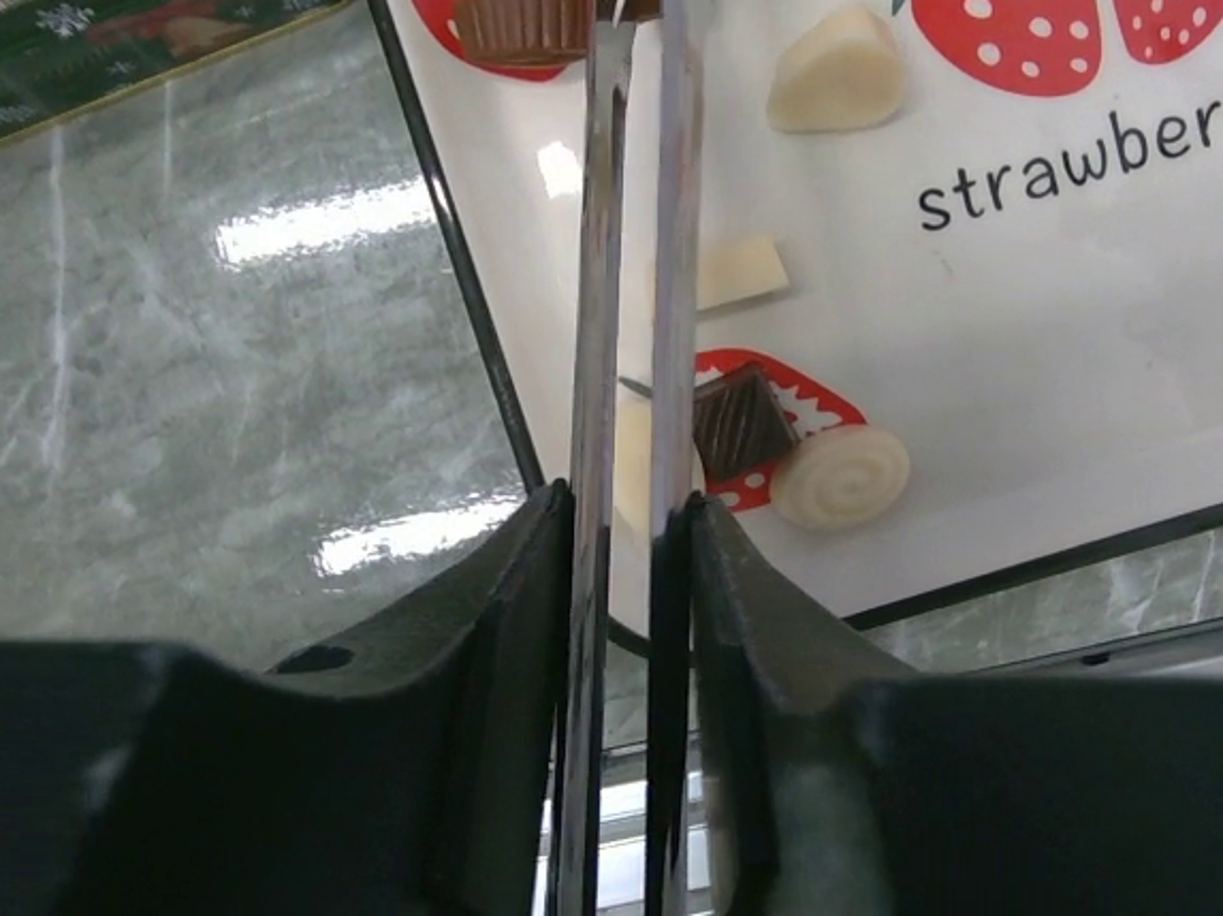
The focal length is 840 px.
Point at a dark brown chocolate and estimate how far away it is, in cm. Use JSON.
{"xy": [741, 430], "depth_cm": 22.4}
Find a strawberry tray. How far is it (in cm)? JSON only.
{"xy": [1068, 274], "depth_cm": 22.9}
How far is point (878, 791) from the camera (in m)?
0.035
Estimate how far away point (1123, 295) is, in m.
0.230
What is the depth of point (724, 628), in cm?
8.6
